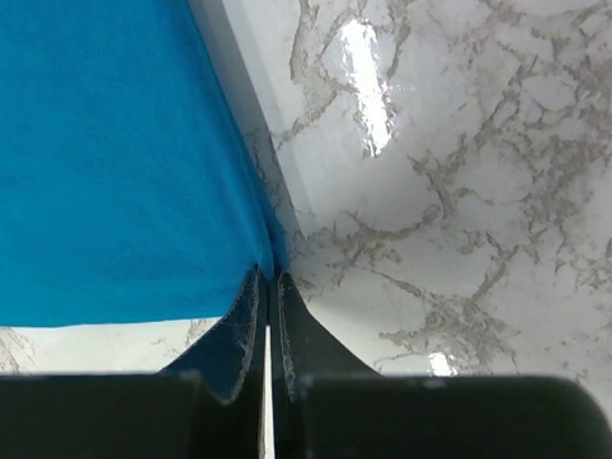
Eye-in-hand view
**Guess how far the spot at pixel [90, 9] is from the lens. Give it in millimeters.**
129

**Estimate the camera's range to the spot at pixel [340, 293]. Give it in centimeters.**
14.5

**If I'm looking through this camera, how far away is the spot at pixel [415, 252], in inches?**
5.1

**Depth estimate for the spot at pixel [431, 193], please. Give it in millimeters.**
120

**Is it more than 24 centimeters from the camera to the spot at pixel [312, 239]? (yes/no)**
No

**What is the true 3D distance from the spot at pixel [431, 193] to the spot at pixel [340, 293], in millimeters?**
42

